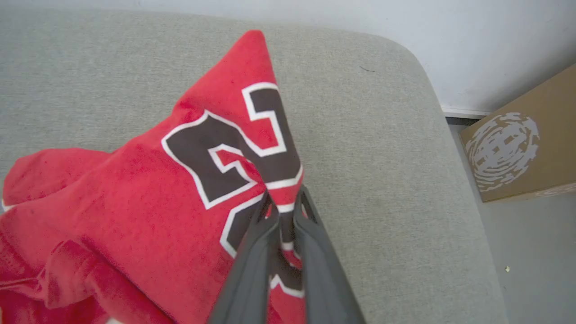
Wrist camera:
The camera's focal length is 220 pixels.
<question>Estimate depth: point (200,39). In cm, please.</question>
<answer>25.4 centimeters.</answer>
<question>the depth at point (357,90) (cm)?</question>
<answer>26.5 centimeters.</answer>
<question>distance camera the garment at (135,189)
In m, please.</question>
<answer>0.119 meters.</answer>
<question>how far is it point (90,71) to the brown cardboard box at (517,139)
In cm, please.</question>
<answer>85.5 centimeters.</answer>
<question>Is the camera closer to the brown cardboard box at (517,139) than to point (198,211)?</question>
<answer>Nope.</answer>
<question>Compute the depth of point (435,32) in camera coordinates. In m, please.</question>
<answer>0.424 meters.</answer>
